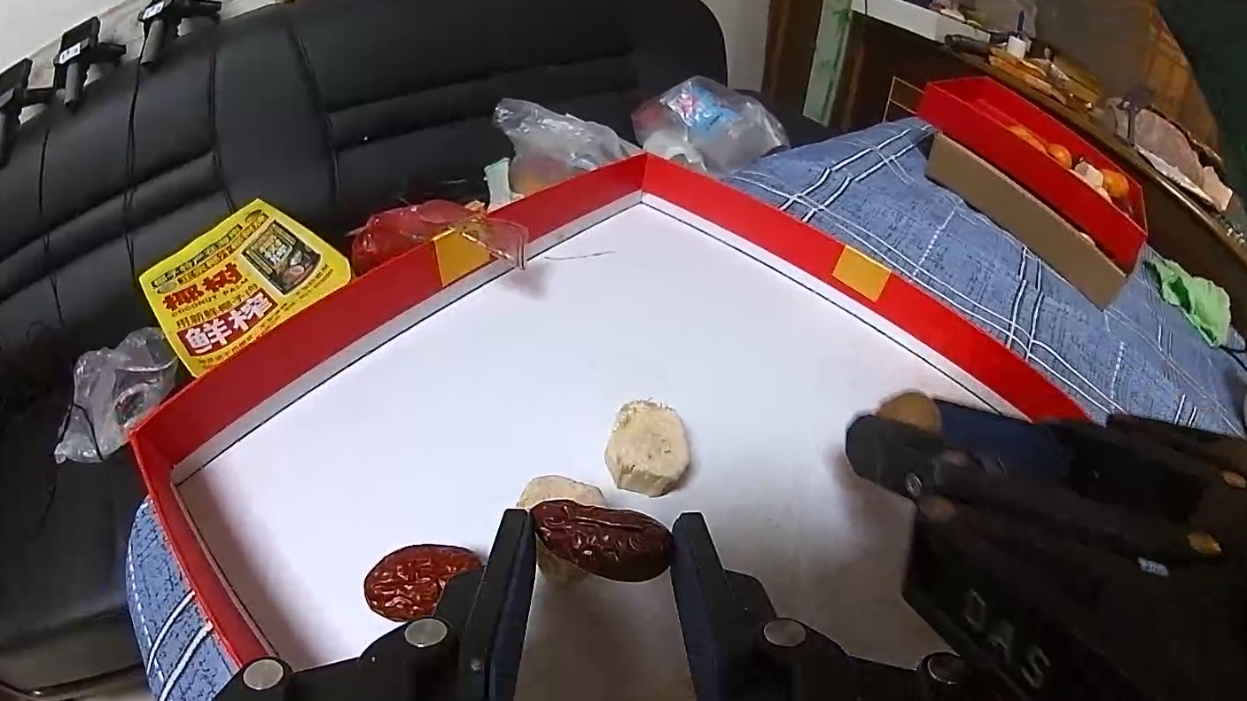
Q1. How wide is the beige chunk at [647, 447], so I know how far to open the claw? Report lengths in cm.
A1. 2.4 centimetres.

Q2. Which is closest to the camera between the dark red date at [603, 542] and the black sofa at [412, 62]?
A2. The dark red date.

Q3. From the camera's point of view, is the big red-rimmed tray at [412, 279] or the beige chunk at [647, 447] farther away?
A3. The big red-rimmed tray.

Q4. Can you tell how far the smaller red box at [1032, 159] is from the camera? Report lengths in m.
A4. 0.305 metres.

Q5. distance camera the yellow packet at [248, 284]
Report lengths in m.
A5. 0.582 metres.

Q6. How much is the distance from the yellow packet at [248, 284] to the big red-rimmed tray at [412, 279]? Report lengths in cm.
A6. 54.9 centimetres.

